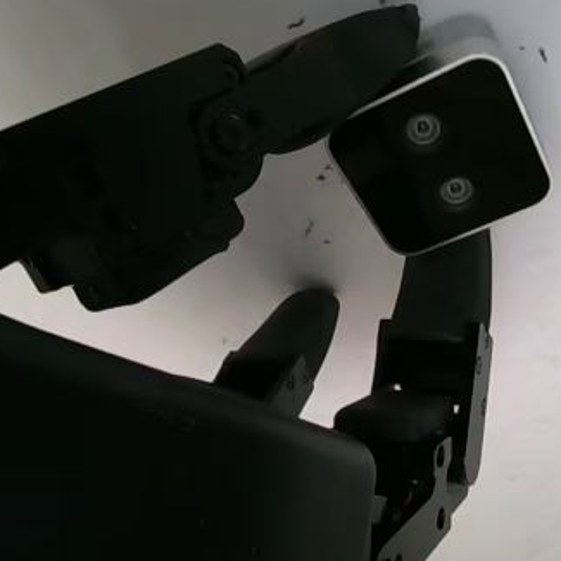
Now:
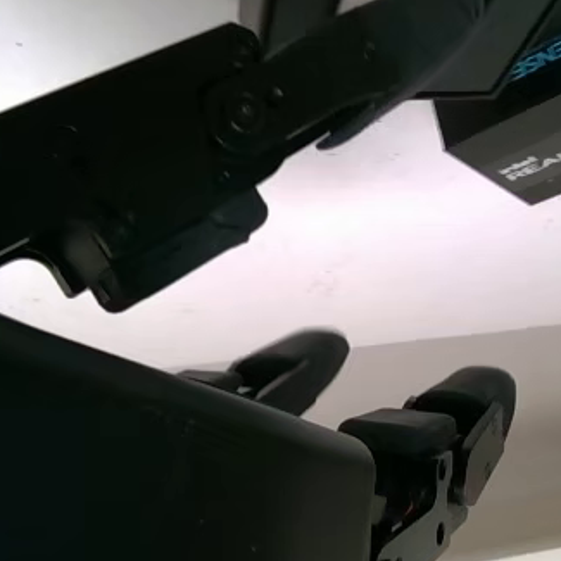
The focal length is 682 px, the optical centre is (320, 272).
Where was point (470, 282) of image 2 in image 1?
out of view
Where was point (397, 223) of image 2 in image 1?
out of view
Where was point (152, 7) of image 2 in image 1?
out of view
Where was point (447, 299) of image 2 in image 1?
out of view
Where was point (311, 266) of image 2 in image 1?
[535, 512]
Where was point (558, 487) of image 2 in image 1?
out of view
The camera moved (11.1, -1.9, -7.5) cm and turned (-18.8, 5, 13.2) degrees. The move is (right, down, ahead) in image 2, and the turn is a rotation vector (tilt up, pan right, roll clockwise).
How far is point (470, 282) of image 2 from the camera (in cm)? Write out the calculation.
In image 1: out of view, so can't triangulate
Depth by eye ≈ 60.9 cm
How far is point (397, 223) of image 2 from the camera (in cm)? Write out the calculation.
In image 1: out of view, so can't triangulate
Depth by eye ≈ 44.8 cm
